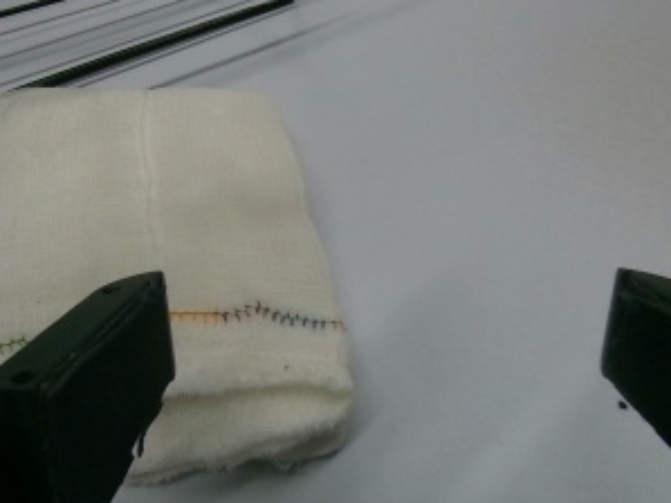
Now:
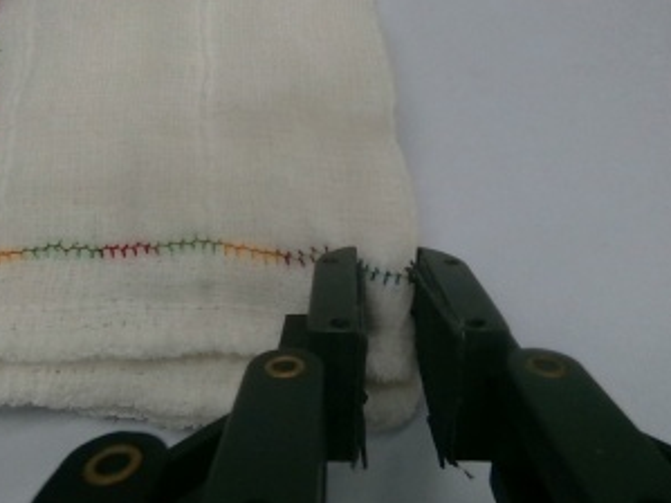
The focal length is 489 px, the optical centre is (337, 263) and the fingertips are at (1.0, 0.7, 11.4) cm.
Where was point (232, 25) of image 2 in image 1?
[166, 145]
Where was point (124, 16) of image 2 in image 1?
[74, 145]
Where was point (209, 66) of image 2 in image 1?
[152, 177]
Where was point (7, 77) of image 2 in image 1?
out of view
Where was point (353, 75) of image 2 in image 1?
[272, 174]
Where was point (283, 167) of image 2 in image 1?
[219, 246]
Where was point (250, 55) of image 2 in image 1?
[185, 166]
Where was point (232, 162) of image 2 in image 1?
[176, 249]
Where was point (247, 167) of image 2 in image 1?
[190, 250]
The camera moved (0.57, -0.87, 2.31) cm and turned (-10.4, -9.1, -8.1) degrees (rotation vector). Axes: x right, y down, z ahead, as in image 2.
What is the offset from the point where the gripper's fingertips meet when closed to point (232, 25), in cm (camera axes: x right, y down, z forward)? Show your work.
Match in image 1: (166, 145)
Lens distortion: small
With the camera's turn undone = (166, 145) rotated by (10.4, 9.1, 8.1) degrees = (266, 34)
Parallax in x = 266 - 232 = 34 px
Pixels from centre = 266 - 337 = -71 px
Depth = (focal length × move right - pixels from centre × move ahead) / parallax = (489 × 0.57 - (-71) × 2.31) / 34 = (278.73 - (-164.01)) / 34 = 442.74 / 34 = 13.0 cm
Right of the camera = (x - centre x) × depth / focal length = (232 - 337) × 13.0 / 489 = -2.8 cm
Down from the camera = (y - centre y) × depth / focal length = (25 - 263) × 13.0 / 489 = -6.3 cm
From the fingertips = (right, down, depth) - fingertips = (-2.8, -6.3, 13.0) - (1.0, 0.7, 11.4) = (-3.8, -7.0, 1.6) cm
Would closing now pinch that exact spot? no
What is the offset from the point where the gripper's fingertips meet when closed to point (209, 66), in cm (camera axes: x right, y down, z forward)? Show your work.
Match in image 1: (152, 177)
Lens distortion: small
With the camera's turn undone = (152, 177) rotated by (10.4, 9.1, 8.1) degrees = (249, 67)
Parallax in x = 249 - 209 = 40 px
Pixels from centre = 249 - 337 = -88 px
Depth = (focal length × move right - pixels from centre × move ahead) / parallax = (489 × 0.57 - (-88) × 2.31) / 40 = (278.73 - (-203.28)) / 40 = 482.01 / 40 = 12.1 cm
Right of the camera = (x - centre x) × depth / focal length = (209 - 337) × 12.1 / 489 = -3.2 cm
Down from the camera = (y - centre y) × depth / focal length = (66 - 263) × 12.1 / 489 = -4.9 cm
From the fingertips = (right, down, depth) - fingertips = (-3.2, -4.9, 12.1) - (1.0, 0.7, 11.4) = (-4.2, -5.6, 0.7) cm
Would closing now pinch that exact spot? no
